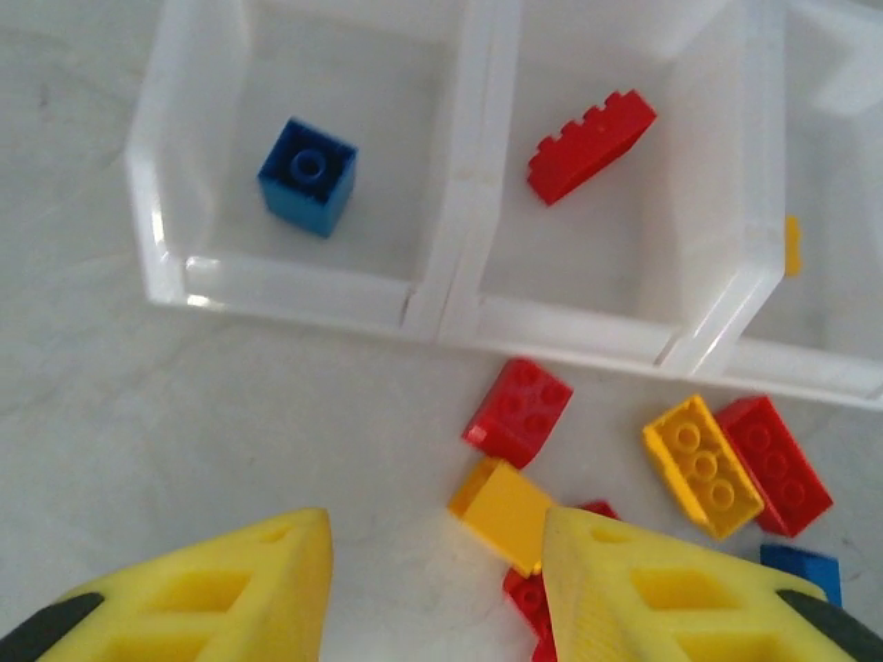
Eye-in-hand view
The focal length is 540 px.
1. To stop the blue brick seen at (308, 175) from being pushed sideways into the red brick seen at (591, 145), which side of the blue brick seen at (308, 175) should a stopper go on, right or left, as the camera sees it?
right
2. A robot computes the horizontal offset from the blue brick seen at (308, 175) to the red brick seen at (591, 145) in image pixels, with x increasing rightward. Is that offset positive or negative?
positive
